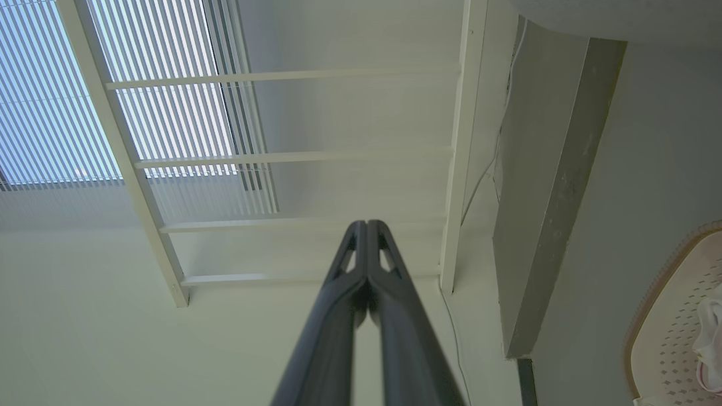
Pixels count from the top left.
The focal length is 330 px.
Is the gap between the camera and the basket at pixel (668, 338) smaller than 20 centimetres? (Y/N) N.
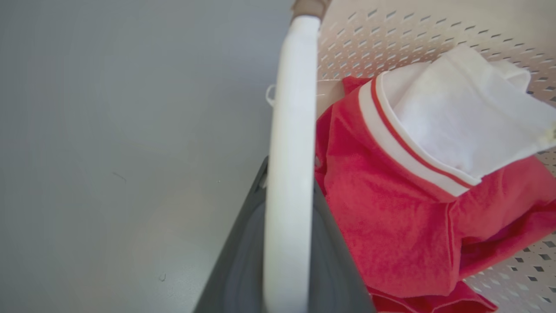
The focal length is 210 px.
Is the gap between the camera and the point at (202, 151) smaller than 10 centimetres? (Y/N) N.
